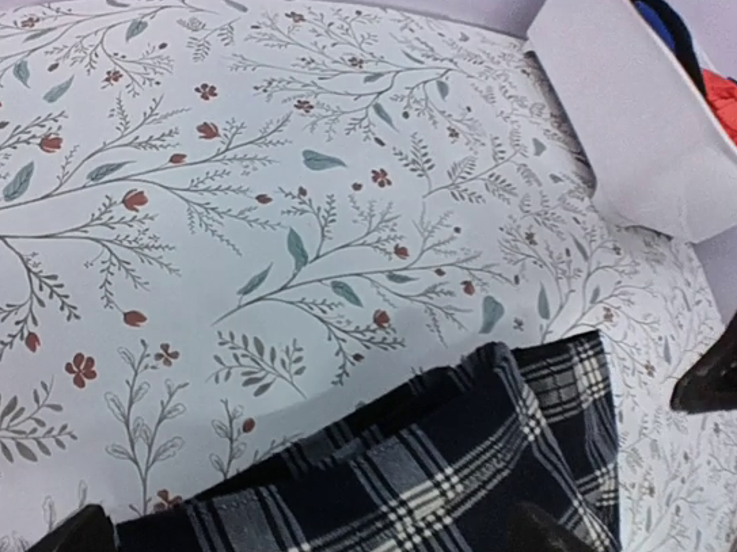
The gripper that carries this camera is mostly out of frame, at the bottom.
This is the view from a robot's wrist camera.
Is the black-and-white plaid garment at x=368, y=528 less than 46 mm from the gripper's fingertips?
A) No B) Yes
A
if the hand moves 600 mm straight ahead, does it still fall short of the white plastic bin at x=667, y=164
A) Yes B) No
B
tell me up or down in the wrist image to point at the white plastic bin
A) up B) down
A
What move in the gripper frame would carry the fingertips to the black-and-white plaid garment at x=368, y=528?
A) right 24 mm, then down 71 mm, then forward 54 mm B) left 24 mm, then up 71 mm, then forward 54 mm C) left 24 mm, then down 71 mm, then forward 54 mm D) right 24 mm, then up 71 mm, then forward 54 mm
A
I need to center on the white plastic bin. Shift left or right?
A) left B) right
B
